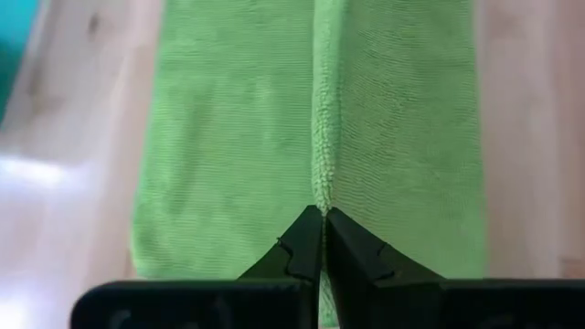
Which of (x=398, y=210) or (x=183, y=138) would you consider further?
(x=183, y=138)

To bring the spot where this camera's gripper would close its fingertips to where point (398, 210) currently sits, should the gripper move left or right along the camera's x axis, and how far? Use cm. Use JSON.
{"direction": "right", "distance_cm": 5.3}

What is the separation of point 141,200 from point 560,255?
272 millimetres

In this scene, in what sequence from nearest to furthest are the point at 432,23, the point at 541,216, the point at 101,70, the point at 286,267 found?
the point at 286,267, the point at 541,216, the point at 432,23, the point at 101,70

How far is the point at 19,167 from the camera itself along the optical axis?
0.23 meters

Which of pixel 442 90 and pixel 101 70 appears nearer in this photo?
pixel 442 90

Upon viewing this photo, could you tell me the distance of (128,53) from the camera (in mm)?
233

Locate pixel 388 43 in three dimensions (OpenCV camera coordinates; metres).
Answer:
(0.063, -0.085, 0.201)

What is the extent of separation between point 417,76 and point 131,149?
0.691 feet

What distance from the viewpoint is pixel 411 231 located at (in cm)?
18.0

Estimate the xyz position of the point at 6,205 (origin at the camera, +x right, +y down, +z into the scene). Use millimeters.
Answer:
(-219, 29, 222)

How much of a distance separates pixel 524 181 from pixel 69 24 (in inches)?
14.25

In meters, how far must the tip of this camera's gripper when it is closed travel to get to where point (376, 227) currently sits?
0.08

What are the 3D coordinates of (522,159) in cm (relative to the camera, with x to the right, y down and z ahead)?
(14.4, -0.5, 18.6)

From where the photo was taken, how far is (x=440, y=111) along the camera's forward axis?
0.19m

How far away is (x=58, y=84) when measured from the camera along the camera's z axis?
236mm

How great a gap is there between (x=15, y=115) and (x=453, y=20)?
1.124 ft

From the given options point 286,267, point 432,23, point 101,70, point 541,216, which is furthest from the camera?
point 101,70

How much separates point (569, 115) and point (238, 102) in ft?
0.72

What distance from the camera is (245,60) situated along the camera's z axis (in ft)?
0.72

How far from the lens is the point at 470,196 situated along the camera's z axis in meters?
0.18

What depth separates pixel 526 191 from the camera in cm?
18.2

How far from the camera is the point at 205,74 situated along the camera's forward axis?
22.2cm

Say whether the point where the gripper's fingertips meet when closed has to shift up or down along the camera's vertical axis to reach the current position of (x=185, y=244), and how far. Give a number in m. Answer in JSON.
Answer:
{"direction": "down", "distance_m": 0.034}

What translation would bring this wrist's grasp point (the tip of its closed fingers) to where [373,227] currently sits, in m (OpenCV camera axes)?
(0.037, 0.017, 0.069)

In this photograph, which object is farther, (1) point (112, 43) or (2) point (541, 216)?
(1) point (112, 43)

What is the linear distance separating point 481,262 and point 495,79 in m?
0.12
